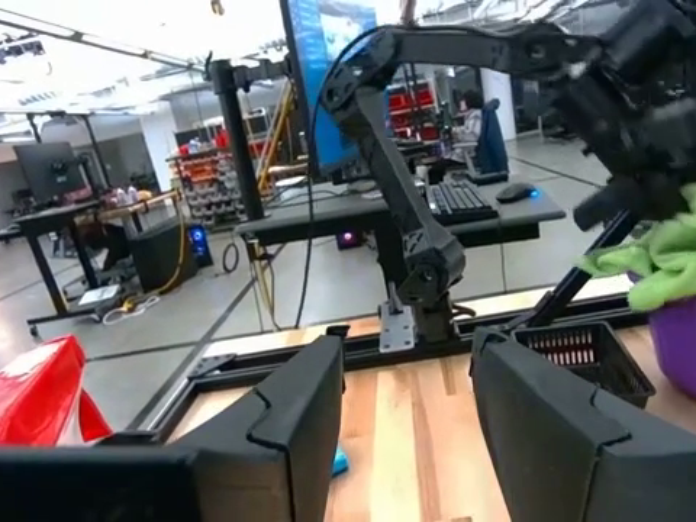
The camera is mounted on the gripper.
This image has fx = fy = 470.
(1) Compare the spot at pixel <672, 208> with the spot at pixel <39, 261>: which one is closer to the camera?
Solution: The spot at pixel <672, 208>.
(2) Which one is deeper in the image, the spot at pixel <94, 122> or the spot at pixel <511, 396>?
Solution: The spot at pixel <94, 122>.
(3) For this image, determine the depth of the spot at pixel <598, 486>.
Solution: 5.7 cm.
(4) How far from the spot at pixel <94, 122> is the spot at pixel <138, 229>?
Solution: 151.3 cm.
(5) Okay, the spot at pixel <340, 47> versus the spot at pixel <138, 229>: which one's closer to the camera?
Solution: The spot at pixel <340, 47>.
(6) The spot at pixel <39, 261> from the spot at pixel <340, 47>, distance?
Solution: 366.6 cm.
